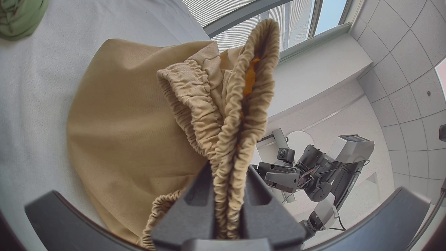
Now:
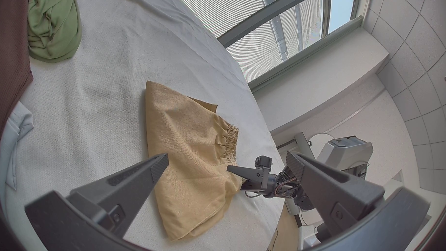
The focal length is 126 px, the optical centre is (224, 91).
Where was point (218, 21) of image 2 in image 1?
[206, 10]
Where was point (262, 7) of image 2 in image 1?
[252, 1]
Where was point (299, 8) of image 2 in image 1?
[288, 7]
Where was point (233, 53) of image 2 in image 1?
[218, 44]
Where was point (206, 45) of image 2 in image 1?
[189, 32]
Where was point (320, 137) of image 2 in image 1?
[298, 134]
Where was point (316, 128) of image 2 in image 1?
[293, 125]
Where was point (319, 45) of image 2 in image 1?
[304, 46]
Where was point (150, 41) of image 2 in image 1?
[124, 20]
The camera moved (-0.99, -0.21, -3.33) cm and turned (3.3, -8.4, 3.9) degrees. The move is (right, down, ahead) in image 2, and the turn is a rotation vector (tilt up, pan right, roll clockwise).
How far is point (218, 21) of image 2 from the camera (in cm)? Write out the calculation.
In image 1: (206, 10)
Lens distortion: too large to triangulate
Depth by eye ≈ 126.2 cm
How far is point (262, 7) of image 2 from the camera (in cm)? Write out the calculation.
In image 1: (252, 1)
Lens distortion: too large to triangulate
Depth by eye ≈ 126.3 cm
